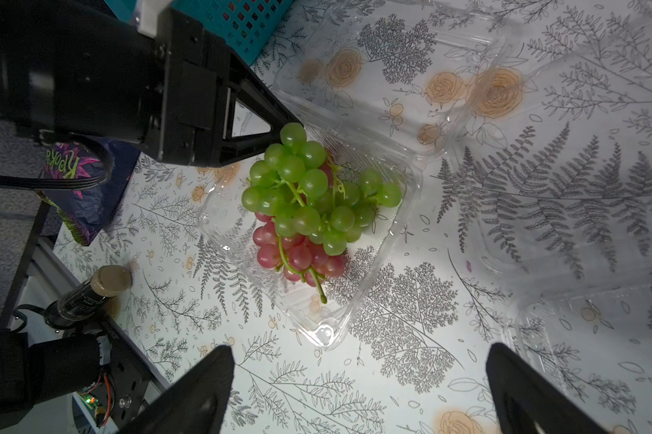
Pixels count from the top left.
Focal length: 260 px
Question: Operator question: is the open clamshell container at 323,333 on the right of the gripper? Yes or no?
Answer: no

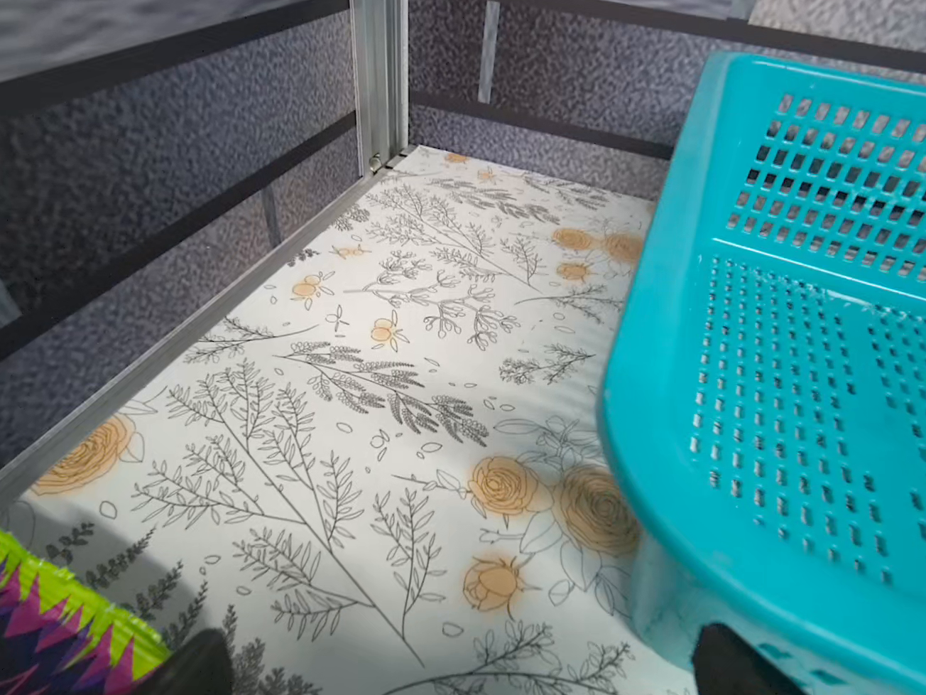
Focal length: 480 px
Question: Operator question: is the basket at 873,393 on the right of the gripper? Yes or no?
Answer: yes

